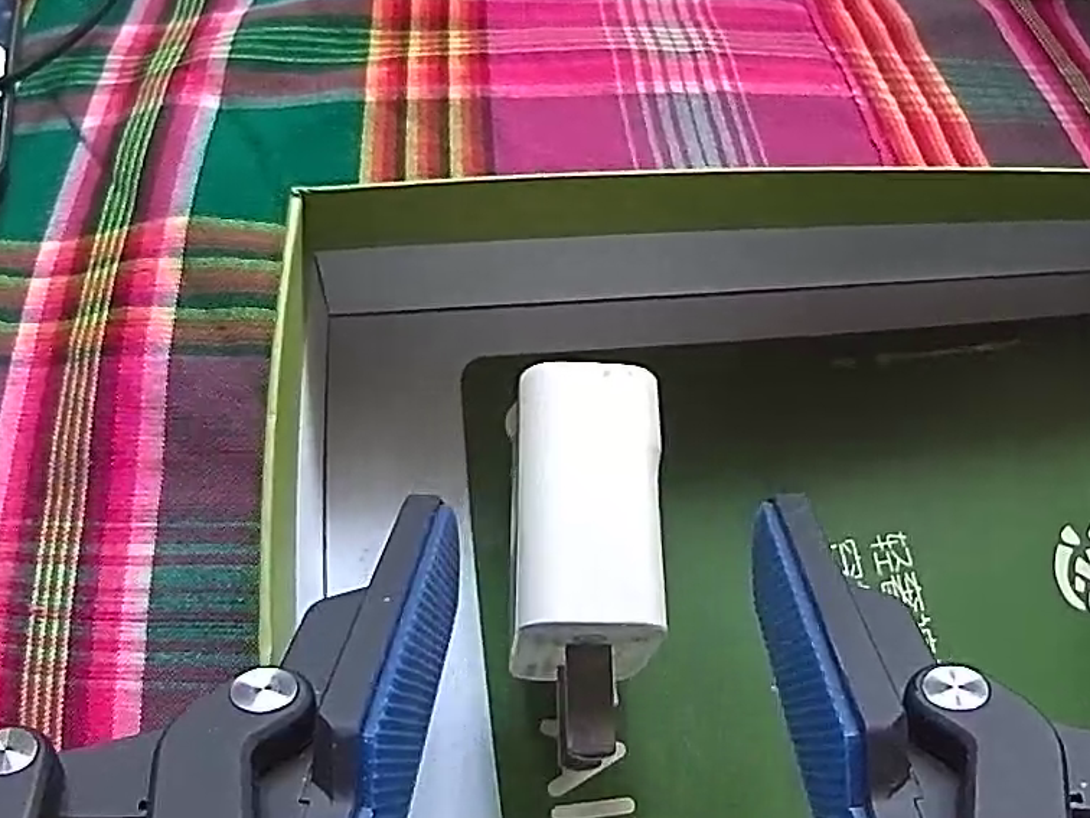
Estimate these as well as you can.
Q: Let me know the depth of the shallow green-rimmed cardboard box @ (x=746, y=202).
A: I'd say 15.8 cm.
Q: Compute the depth of the white plastic charger plug @ (x=587, y=511) in camera coordinates.
A: Close to 11.4 cm.
Q: Ignore everything else; how wide is the white plastic charger plug @ (x=587, y=511)?
A: 1.9 cm wide.
